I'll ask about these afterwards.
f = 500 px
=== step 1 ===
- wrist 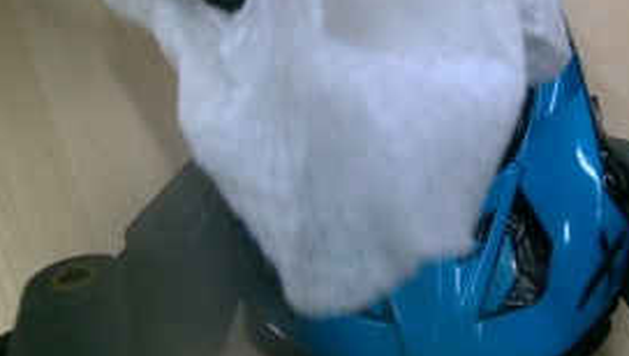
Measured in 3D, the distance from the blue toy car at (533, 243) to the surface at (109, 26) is 5 inches.
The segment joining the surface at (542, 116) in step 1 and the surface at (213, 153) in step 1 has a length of 2 inches.
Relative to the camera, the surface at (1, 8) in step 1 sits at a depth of 6 inches.
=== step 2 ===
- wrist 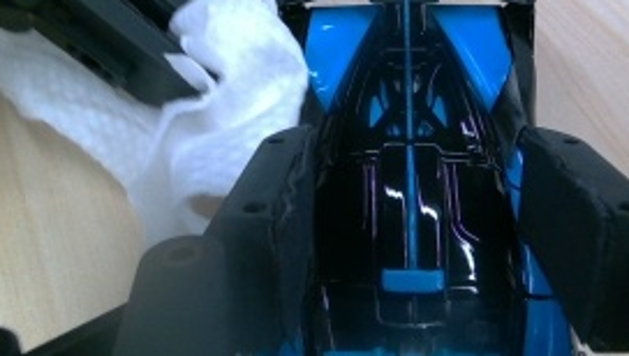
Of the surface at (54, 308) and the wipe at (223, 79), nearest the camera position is the wipe at (223, 79).
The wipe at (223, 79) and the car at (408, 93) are 2 inches apart.
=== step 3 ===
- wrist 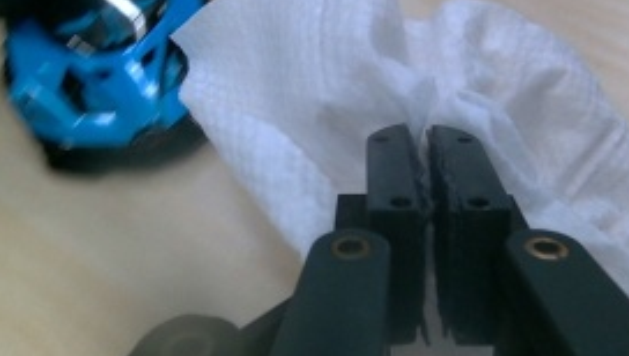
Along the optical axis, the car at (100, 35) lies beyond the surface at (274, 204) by 2 inches.
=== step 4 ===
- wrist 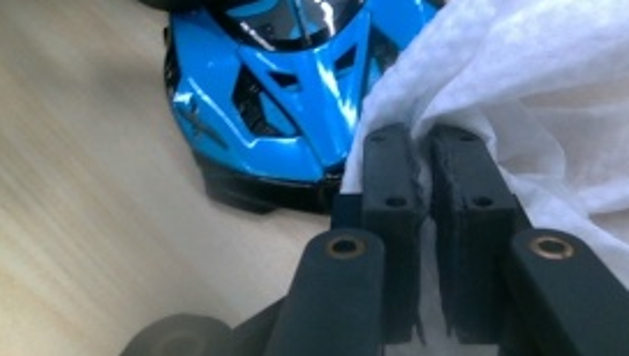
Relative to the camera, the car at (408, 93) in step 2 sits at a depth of 4 inches.
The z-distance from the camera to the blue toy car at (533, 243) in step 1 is 3 inches.
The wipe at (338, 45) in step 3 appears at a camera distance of 4 inches.
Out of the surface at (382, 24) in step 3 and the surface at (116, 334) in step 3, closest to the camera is the surface at (382, 24) in step 3.
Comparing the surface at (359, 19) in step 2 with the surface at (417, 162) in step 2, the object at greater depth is the surface at (359, 19) in step 2.
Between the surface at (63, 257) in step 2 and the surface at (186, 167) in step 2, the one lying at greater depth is the surface at (63, 257) in step 2.
